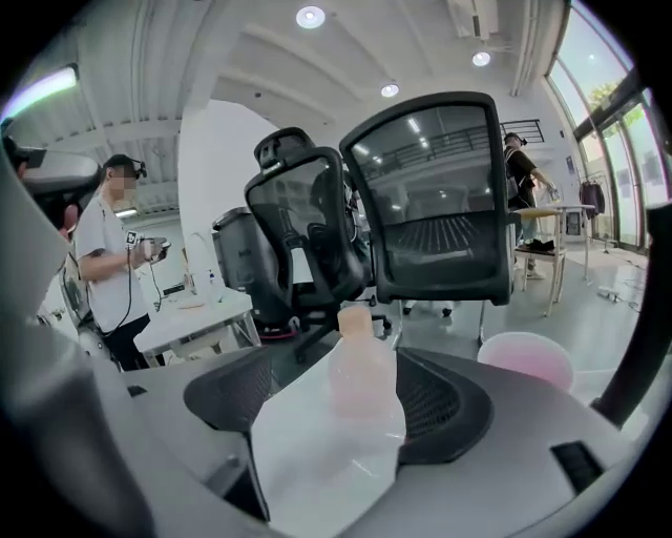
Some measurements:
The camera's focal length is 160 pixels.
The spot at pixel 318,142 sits 488.3 centimeters from the camera.
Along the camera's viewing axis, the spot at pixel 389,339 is 87.6 centimeters out.
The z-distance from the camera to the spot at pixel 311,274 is 67.3 centimeters.
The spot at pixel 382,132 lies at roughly 35.5 centimeters from the camera.
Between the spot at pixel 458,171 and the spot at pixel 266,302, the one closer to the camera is the spot at pixel 458,171.
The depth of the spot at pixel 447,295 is 41.8 centimeters.
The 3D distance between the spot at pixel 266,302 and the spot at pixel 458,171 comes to 125.0 centimeters.
